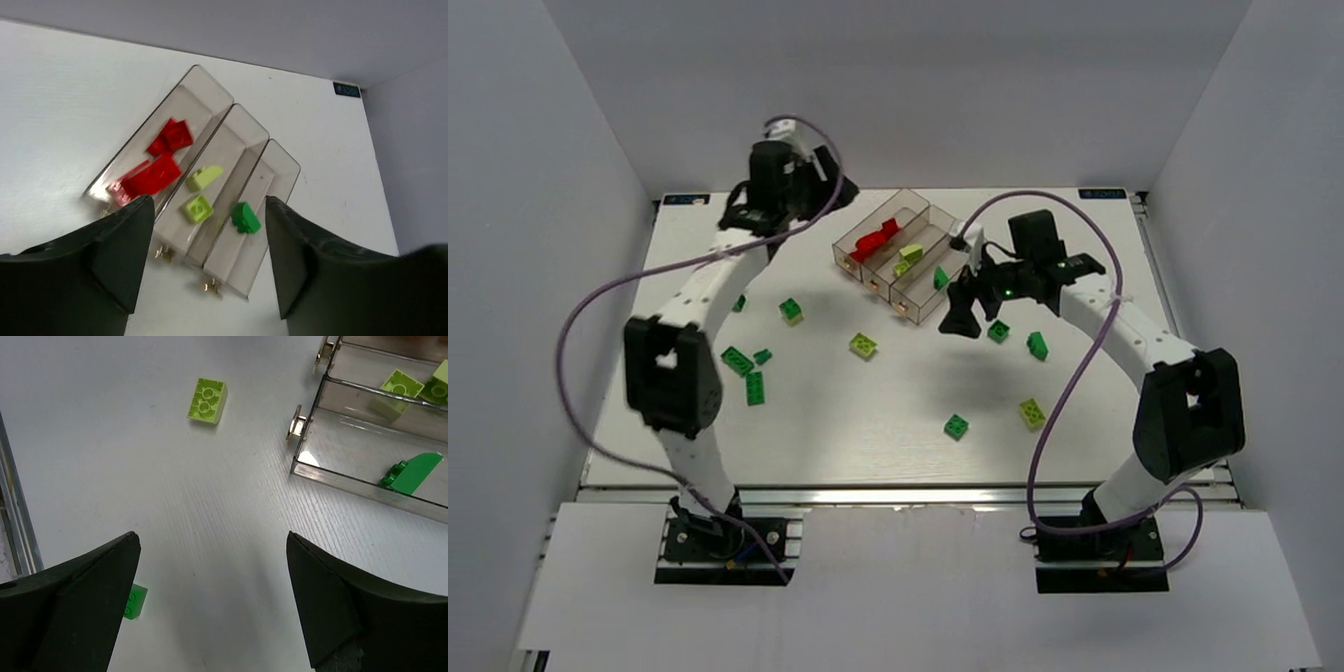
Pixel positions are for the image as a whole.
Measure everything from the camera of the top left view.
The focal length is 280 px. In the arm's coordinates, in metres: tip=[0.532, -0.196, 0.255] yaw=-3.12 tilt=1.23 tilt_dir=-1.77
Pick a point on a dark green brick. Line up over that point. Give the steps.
Dark green brick: pixel (245, 218)
Going straight down, the gripper lands at: (114, 228)
Gap right in the image ≈ 0.175 m
Gap up in the image ≈ 0.020 m
Image right, in the arm's axes = (cos(yaw), sin(yaw)) = (cos(-3.12), sin(-3.12)) = (-1.000, -0.022)
Image up, in the arm's axes = (-sin(yaw), cos(yaw)) = (0.022, -1.000)
Move = gap right × image right + gap up × image up = 0.175 × (-1.000, -0.022) + 0.020 × (0.022, -1.000) = (-0.175, -0.024) m
New position = tip + move = (0.532, -0.196) + (-0.175, -0.024) = (0.357, -0.220) m
Distance to move = √((-0.175)² + (-0.024)²) = 0.177 m
Already lined up (within 0.02 m)? 0.177 ≥ 0.02, so no
